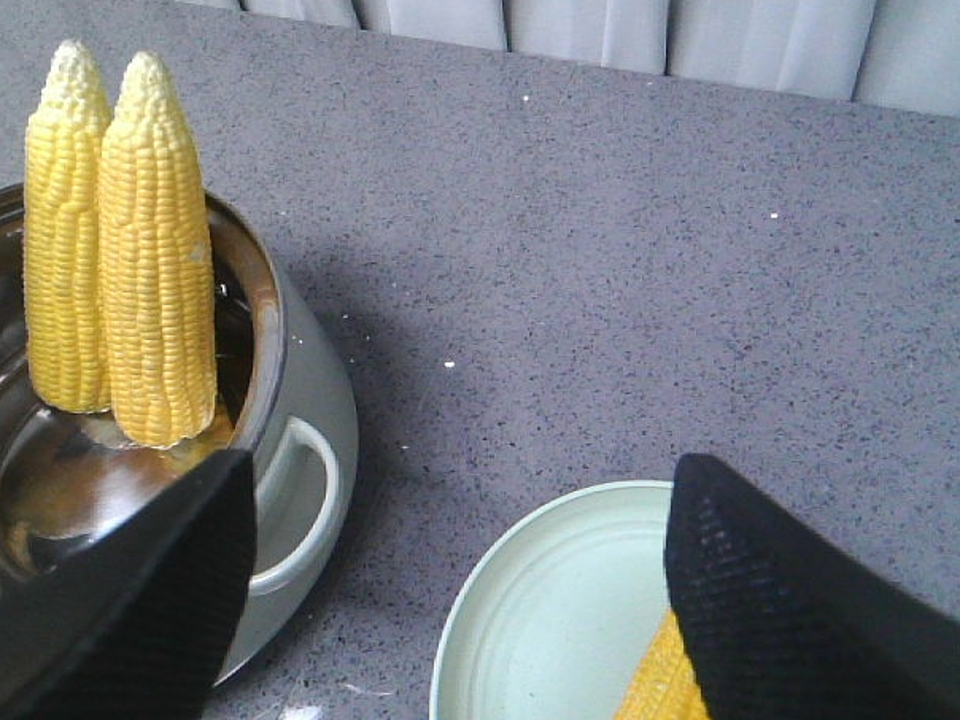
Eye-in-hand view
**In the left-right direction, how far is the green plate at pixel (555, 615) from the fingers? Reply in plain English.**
The horizontal offset in the image from the tool tip to the green plate at pixel (555, 615) is 4 cm right.

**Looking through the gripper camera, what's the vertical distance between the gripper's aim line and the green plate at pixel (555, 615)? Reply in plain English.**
The up/down move of the end effector in its own frame that lines it up with the green plate at pixel (555, 615) is 20 cm down.

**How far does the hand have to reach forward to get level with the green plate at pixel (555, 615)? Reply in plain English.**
Only counting the approach direction, the green plate at pixel (555, 615) is forward of the fingertip plane by 19 cm.

